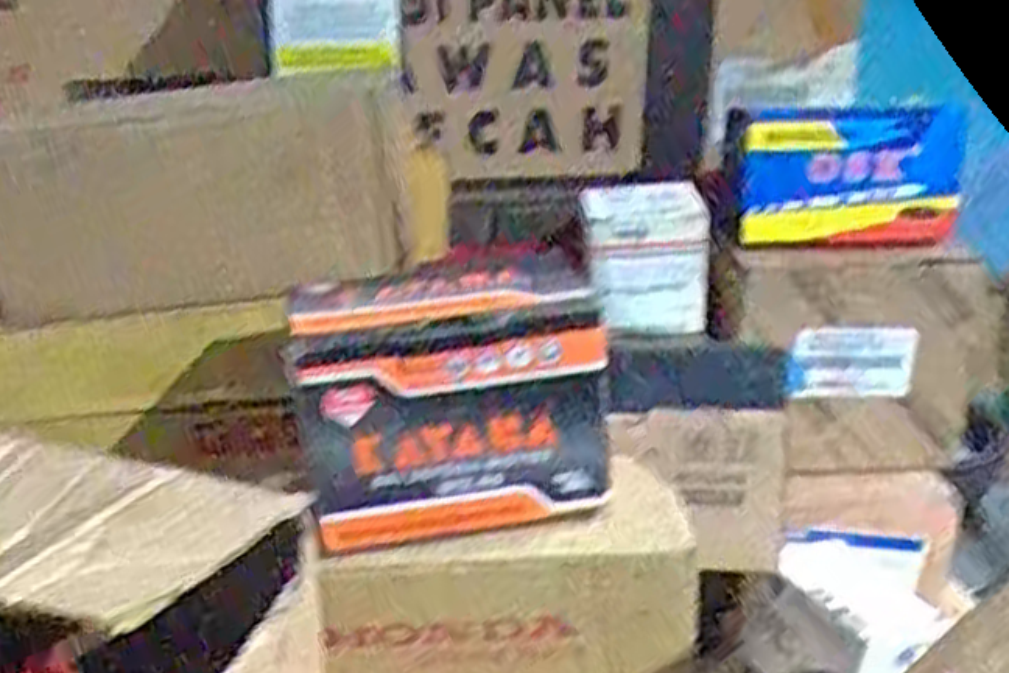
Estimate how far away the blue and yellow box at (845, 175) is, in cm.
62.0
